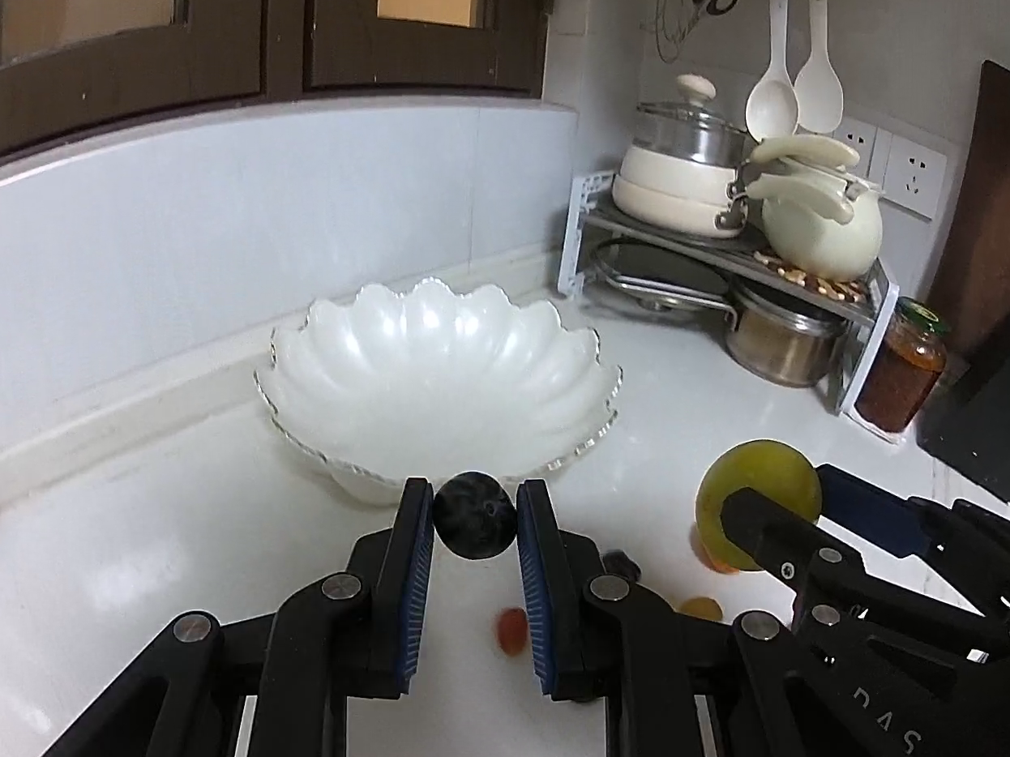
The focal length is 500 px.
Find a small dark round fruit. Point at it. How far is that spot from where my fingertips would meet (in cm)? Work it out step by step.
Where the fingertips would meet: at (474, 495), depth ~ 13.1 cm
Small dark round fruit: at (472, 512), depth ~ 11.2 cm
Forward = object depth - fingertip depth = 11.2 - 13.1 = -1.9 cm
Right of the fingertips ~ 0.0 cm
Down from the fingertips ~ -0.1 cm
Straight-line distance = sqrt(forward**2 + right**2 + down**2) = sqrt((-1.9)**2 + 0.0**2 + (-0.1)**2) = 1.9 cm
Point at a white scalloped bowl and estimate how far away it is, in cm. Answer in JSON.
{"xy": [437, 384], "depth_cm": 46.3}
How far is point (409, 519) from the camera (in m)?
0.098
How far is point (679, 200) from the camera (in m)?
0.505
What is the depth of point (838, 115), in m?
0.406
